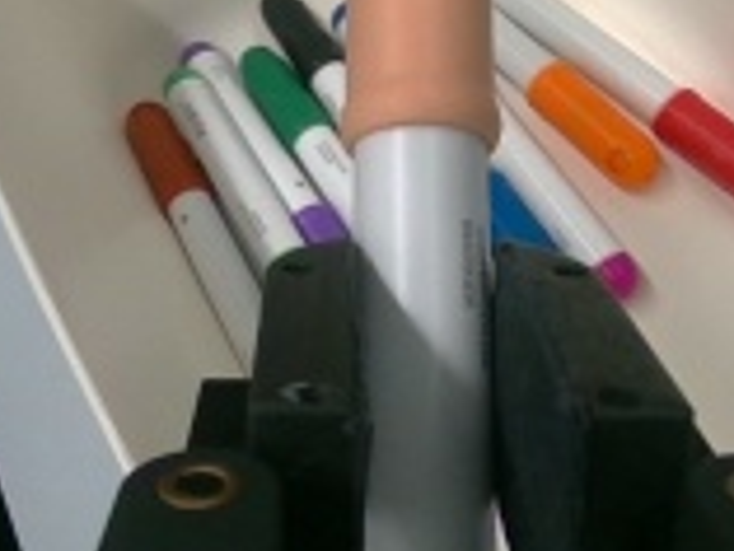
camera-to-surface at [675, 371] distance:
11.2 inches
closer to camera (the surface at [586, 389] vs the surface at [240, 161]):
the surface at [586, 389]
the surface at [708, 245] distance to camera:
11.7 inches
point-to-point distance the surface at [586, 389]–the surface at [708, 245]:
9.4 inches
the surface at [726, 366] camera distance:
11.1 inches
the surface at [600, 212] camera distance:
12.2 inches
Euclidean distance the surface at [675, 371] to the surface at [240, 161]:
5.7 inches
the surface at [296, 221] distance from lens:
12.3 inches
